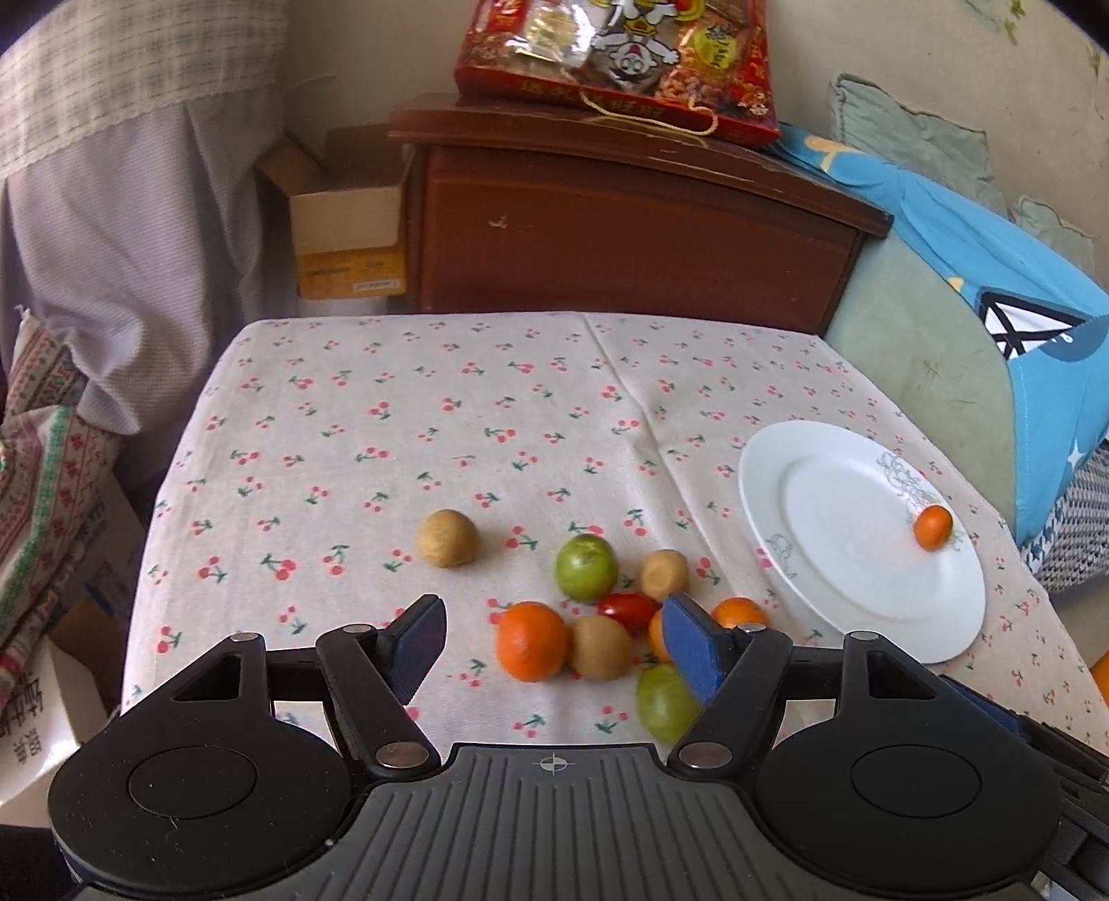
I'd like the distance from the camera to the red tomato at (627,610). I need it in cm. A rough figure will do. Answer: 22 cm
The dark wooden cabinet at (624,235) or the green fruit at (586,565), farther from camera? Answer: the dark wooden cabinet
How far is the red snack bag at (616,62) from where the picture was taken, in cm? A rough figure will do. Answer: 44 cm
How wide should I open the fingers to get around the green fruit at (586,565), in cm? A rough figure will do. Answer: 3 cm
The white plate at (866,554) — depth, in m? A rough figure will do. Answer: 0.28 m
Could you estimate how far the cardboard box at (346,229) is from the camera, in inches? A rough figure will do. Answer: 18 in
